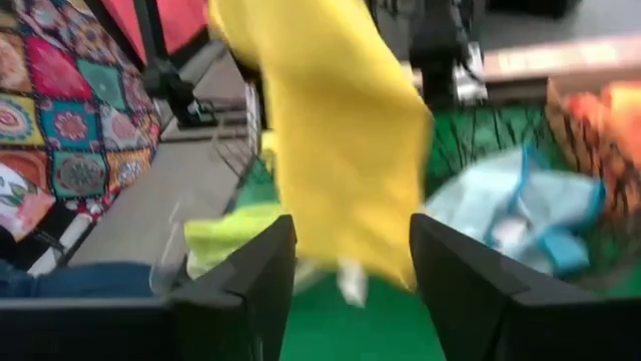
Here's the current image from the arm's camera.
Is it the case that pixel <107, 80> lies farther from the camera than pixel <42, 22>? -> yep
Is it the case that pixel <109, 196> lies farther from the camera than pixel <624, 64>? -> yep
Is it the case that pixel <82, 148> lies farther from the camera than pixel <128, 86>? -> nope
